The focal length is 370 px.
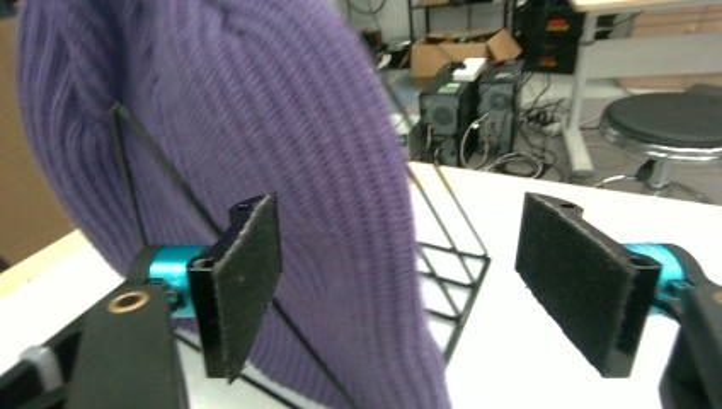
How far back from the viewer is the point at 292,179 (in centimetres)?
12.4

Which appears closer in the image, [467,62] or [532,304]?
[532,304]

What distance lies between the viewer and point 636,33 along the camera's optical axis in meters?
1.92

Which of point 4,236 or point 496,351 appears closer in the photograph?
point 496,351

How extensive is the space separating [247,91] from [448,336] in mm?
190

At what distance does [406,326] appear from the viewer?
143 mm

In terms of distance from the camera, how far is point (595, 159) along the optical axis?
5.105 ft

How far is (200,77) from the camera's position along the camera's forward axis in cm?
12.1

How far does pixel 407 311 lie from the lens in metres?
0.14

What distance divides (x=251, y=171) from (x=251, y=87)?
2.8cm

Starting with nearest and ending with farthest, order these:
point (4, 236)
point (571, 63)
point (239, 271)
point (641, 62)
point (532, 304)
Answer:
1. point (239, 271)
2. point (532, 304)
3. point (4, 236)
4. point (641, 62)
5. point (571, 63)

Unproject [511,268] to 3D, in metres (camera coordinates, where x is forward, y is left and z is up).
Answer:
(0.274, -0.112, -0.048)

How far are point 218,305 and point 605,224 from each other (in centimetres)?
32.8

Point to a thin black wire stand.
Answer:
(450, 256)

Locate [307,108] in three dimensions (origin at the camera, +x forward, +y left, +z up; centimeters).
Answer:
(11.6, 1.7, 3.0)

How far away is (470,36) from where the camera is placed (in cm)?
243.9

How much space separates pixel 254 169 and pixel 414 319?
8.2cm

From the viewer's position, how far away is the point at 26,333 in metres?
0.29
